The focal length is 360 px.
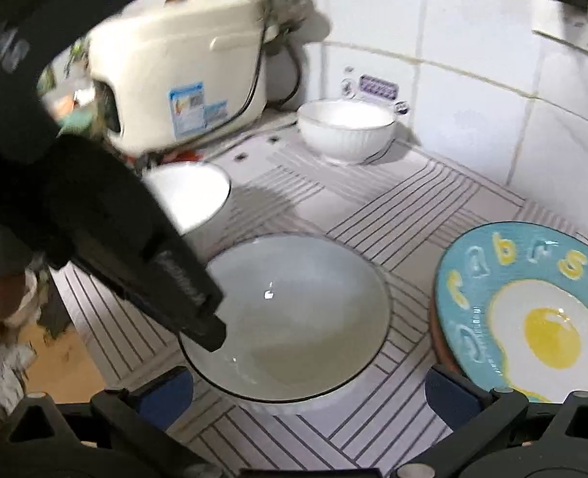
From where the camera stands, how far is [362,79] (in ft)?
1.552

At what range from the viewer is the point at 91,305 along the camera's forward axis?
0.272 m

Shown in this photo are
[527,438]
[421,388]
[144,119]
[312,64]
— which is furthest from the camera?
[312,64]

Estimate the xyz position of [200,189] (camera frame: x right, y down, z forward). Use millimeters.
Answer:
(-85, -45, 320)

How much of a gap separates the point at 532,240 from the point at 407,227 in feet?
0.388

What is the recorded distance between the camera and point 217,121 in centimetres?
46.2

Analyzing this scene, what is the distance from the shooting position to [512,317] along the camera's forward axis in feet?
0.713

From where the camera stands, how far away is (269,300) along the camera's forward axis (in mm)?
229

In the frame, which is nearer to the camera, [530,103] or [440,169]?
[530,103]

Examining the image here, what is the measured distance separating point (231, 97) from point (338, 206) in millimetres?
227

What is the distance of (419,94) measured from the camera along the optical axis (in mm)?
423

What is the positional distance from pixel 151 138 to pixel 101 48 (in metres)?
0.147

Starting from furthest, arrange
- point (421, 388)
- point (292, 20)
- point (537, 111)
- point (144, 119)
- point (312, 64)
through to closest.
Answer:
1. point (312, 64)
2. point (292, 20)
3. point (144, 119)
4. point (537, 111)
5. point (421, 388)

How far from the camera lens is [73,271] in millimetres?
306

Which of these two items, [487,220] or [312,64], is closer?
[487,220]

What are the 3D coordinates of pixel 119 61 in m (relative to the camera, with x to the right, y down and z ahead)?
(-0.207, -0.218, 0.361)

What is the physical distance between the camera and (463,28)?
335 millimetres

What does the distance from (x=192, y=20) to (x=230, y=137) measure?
0.178 m

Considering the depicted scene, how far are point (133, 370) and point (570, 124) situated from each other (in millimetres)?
470

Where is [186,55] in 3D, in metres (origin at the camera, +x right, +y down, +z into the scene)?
(-0.130, -0.223, 0.384)

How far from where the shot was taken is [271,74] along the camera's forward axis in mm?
552

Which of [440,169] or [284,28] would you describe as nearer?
[440,169]

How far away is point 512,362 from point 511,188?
0.275 metres
